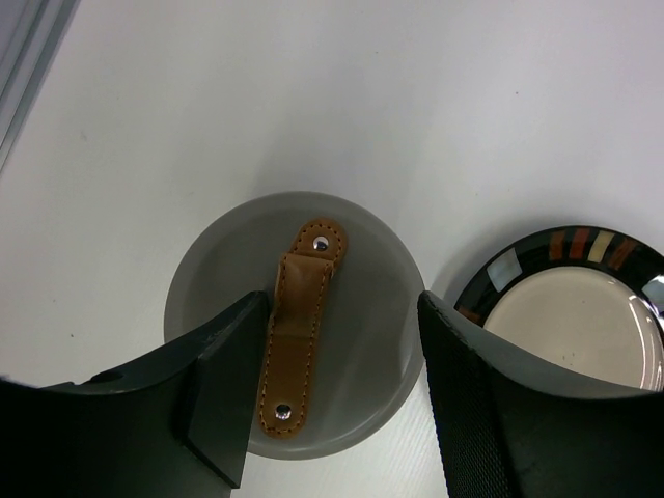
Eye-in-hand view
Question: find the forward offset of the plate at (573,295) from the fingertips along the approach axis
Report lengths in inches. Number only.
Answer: 4.0

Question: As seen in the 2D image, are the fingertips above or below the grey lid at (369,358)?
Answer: above

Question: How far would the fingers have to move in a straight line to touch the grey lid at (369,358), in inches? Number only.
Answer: 1.3

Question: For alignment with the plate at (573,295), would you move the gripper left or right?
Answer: right

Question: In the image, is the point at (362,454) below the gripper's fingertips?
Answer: yes

